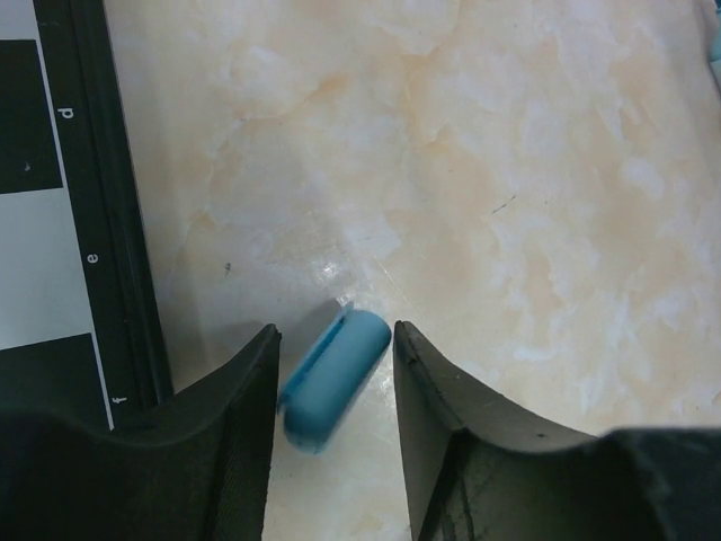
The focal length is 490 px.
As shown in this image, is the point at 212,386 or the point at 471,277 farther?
the point at 471,277

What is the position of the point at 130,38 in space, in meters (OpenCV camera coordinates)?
(-0.067, -0.067, 0.137)

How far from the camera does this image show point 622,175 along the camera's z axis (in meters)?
0.208

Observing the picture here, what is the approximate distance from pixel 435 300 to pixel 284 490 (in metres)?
0.081

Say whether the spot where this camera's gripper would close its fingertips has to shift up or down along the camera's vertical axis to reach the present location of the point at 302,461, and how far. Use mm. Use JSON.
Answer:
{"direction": "down", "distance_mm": 43}

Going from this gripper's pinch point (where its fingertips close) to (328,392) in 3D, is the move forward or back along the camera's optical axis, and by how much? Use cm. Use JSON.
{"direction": "back", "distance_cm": 1.8}

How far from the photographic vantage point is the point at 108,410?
11.7 cm

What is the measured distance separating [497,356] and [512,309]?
0.061 ft

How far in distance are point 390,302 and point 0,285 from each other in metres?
0.111

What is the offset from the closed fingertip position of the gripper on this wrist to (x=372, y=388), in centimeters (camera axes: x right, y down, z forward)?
(1.1, 2.1, 1.7)

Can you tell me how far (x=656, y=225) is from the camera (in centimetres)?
21.5

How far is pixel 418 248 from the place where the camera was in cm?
17.2

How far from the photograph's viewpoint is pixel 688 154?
0.730ft

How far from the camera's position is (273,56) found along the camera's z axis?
6.03 inches

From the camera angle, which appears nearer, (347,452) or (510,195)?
(347,452)

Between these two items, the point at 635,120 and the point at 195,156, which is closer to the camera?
the point at 195,156

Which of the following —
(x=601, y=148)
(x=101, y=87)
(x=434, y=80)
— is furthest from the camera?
(x=601, y=148)

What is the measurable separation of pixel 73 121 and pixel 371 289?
99mm

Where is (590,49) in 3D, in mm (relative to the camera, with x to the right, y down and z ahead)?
(94, -91, 202)

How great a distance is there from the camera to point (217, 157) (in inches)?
5.78

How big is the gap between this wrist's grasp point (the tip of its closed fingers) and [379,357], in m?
0.015

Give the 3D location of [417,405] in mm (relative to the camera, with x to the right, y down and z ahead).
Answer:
(12, 28, 102)

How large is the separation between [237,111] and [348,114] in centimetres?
3.7

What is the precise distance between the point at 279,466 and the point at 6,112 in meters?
0.122

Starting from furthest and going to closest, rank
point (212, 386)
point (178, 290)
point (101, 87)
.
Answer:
point (178, 290) → point (101, 87) → point (212, 386)

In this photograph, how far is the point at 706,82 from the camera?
227 millimetres

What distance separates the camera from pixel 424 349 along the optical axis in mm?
117
